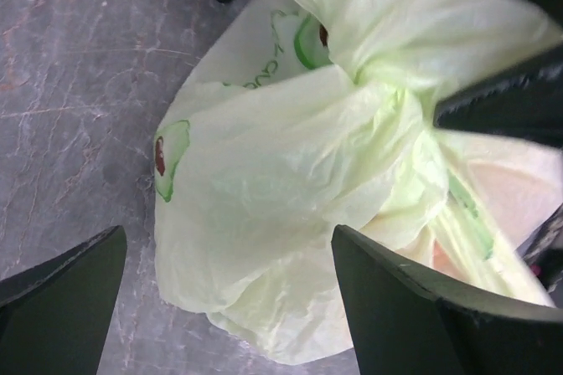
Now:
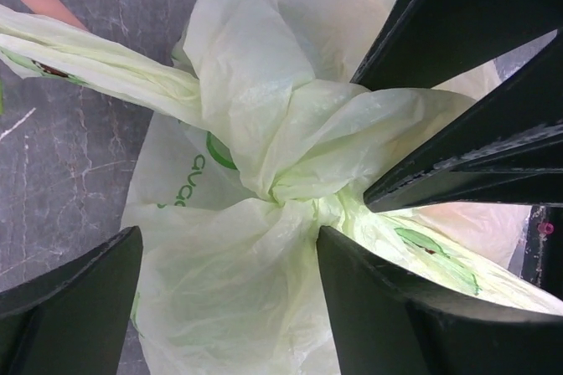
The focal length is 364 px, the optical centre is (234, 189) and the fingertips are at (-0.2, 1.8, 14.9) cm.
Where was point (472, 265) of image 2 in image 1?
[493, 233]
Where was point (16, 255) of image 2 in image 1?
[56, 100]
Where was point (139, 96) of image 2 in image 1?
out of view
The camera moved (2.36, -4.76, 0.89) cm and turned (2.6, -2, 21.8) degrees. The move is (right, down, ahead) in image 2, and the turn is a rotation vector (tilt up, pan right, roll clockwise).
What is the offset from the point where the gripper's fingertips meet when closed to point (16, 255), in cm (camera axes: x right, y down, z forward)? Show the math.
Match in image 1: (56, 100)
Lens distortion: small
Corrected for the turn = (56, 100) rotated by (-2.6, 2, -21.8) degrees = (56, 186)
Disparity in y = 186 − 255 = -69 px
Pixels from centre = 186 − 189 = -3 px
Depth = (focal length × move down − pixels from centre × move ahead) ÷ disparity = (364 × (-4.76) − (-3) × 0.89) ÷ (-69) = (-1732.64 − (-2.67)) ÷ (-69) = -1729.97 ÷ (-69) = 25.1 cm
Right of the camera ≈ -15.2 cm
Down from the camera ≈ 4.6 cm
Offset = (right, down, depth) − fingertips = (-15.2, 4.6, 25.1) − (-0.2, 1.8, 14.9) = (-15.0, 2.8, 10.2) cm
If I closed now, would that point be between the fingertips? no
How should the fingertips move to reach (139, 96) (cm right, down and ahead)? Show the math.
Match in image 1: out of view, so can't triangulate
Estimated depth ≈ 15.5 cm
Right of the camera = (x − centre x) × depth ÷ focal length = (139 − 234) × 15.5 ÷ 364 = -4.0 cm
Down from the camera = (y − centre y) × depth ÷ focal length = (96 − 189) × 15.5 ÷ 364 = -4.0 cm
Offset = (right, down, depth) − fingertips = (-4.0, -4.0, 15.5) − (-0.2, 1.8, 14.9) = (-3.8, -5.8, 0.6) cm
If I closed now, would that point be between the fingertips? no
